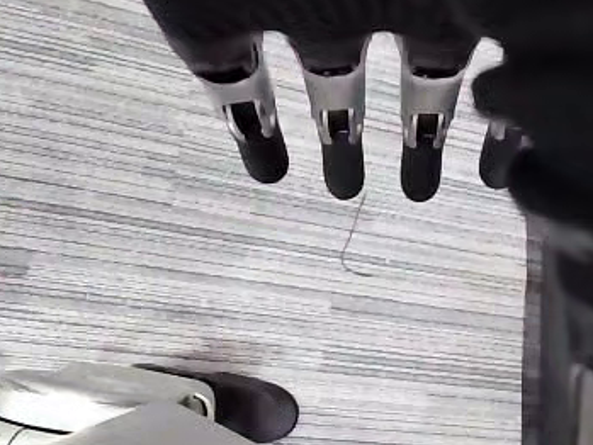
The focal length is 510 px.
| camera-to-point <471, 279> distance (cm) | 64.2 |
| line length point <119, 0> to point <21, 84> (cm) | 16.1 |
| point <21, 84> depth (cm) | 68.6 |
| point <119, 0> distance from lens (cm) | 74.7 |
